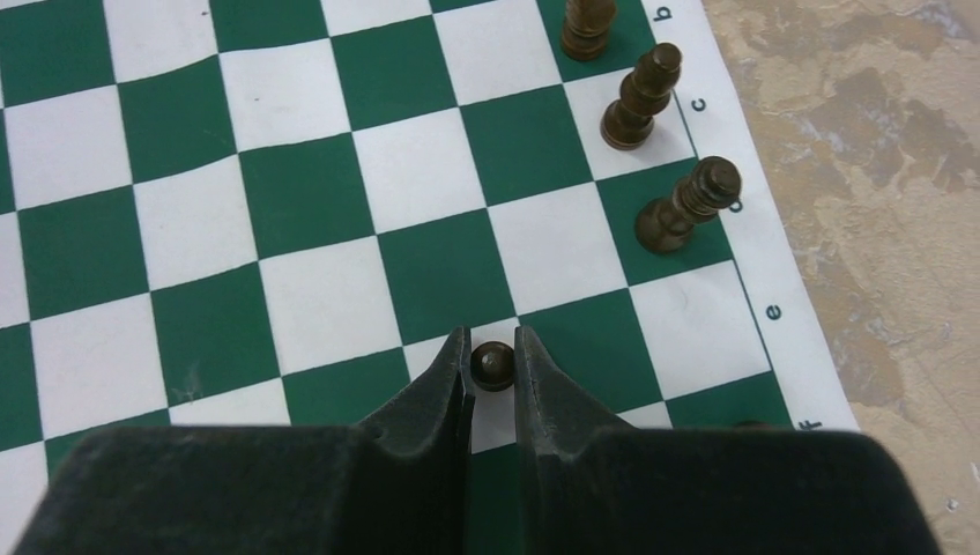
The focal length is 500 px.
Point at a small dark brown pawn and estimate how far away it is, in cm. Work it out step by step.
Location: (491, 361)
Edge pixels: (492, 341), (492, 391)
Size in the image = 391 - 341 = 50 px
True size ≈ 1.5 cm
Distance = focal length · true size / size in the image = 500 · 1.5 / 50 = 15.0 cm
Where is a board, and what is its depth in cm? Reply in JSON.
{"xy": [314, 179], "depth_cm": 16.4}
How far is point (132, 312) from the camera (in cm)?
15.5
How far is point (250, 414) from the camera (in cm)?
15.1
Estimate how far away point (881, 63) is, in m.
0.18
